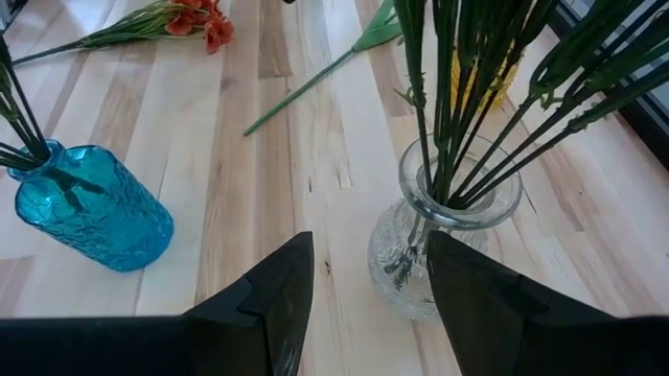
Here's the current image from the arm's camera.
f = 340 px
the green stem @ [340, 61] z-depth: 39.9 cm
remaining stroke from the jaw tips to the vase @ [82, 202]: 9.4 cm
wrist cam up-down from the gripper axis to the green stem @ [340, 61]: 5.9 cm up
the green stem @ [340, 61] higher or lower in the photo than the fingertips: Higher
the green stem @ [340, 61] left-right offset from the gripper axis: 1.2 cm left
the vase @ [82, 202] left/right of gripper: Left
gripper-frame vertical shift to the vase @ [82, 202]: 2.3 cm down
